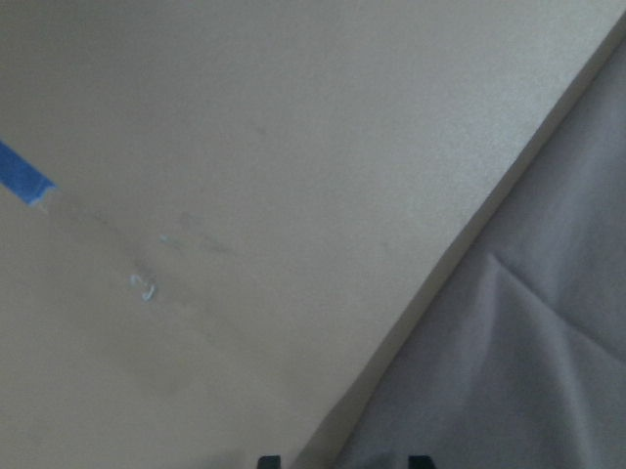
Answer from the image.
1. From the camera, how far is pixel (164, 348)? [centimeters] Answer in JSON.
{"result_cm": 15.8}
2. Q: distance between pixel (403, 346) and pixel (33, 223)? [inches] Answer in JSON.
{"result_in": 5.4}
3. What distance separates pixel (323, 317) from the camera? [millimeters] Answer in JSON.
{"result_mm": 171}
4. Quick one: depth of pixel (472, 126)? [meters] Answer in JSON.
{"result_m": 0.186}
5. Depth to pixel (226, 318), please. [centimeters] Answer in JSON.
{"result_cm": 16.3}
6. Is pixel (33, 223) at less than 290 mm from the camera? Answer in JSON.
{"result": true}
